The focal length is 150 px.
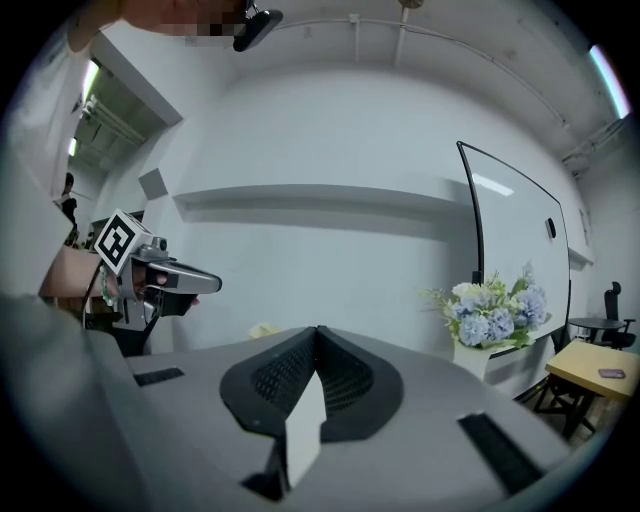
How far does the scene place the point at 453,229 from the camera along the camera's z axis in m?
0.67

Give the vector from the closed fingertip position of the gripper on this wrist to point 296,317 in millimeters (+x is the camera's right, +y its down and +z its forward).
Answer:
(-110, 272, 622)

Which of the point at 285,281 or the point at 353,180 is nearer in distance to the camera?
the point at 353,180

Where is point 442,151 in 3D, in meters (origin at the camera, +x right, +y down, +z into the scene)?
(0.670, -0.557, 0.595)

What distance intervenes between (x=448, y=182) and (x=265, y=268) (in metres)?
1.04

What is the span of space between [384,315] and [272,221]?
770 millimetres

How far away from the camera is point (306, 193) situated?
0.74 metres

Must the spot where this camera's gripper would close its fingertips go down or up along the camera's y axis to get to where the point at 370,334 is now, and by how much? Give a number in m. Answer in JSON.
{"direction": "down", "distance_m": 0.349}

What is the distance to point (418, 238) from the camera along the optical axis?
2.303 feet

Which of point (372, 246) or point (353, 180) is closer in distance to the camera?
point (353, 180)

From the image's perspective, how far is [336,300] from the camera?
719 mm

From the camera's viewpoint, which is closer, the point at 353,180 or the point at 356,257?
the point at 353,180

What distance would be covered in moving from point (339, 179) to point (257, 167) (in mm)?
443

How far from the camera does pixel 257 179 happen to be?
0.69 metres

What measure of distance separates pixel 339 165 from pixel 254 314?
87.9cm

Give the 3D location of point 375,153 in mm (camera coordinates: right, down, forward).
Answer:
(273, -489, 636)

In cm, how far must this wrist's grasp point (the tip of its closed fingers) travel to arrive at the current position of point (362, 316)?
67.6

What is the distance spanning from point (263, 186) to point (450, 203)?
0.92 m

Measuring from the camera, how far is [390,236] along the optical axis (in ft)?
2.38

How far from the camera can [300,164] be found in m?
0.68

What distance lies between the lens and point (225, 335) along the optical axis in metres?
0.76

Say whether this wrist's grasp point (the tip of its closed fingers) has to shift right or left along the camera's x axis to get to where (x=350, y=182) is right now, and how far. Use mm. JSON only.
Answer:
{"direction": "right", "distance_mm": 144}

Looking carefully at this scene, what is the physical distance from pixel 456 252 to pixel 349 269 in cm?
60.0

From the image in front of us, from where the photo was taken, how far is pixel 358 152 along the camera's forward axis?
64.8 cm

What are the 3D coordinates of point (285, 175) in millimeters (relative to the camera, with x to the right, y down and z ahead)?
(-165, -377, 676)
